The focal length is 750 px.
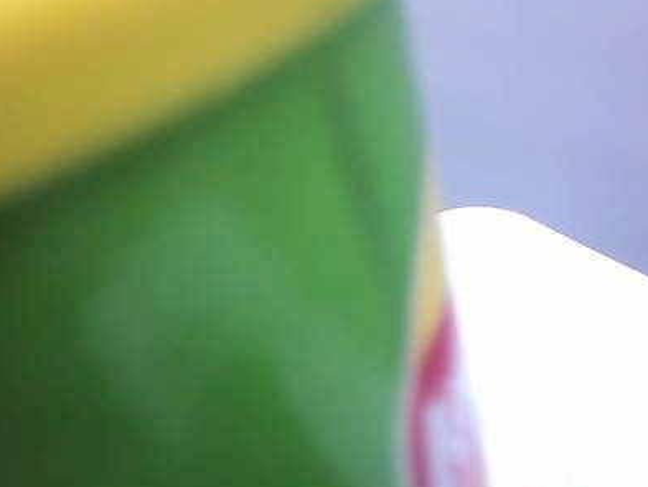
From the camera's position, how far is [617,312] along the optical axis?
1.080 feet

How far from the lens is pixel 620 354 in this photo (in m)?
0.308

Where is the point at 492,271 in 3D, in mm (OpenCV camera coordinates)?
(85, 14, 378)

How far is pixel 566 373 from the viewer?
30.7 cm

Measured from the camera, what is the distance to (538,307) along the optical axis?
34.6 centimetres

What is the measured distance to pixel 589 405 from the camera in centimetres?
29.0

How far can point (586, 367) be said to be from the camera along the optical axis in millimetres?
307

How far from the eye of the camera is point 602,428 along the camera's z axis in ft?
0.916

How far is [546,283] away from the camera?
360 millimetres

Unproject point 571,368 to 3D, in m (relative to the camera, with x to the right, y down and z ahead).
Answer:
(0.101, 0.051, 0.309)

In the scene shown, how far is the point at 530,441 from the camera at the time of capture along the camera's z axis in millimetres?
284
